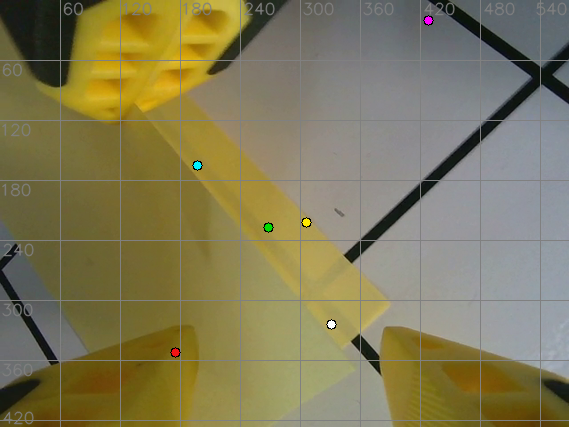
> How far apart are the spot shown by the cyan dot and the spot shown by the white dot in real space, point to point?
0.076 m
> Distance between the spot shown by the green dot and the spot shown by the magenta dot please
0.091 m
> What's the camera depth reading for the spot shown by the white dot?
0.117 m
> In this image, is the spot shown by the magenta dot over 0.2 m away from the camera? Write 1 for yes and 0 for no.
0
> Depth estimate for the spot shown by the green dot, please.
0.126 m
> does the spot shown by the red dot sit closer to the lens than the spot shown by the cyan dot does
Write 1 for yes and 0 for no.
1
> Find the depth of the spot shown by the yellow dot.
0.123 m
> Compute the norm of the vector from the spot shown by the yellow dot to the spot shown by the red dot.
0.063 m
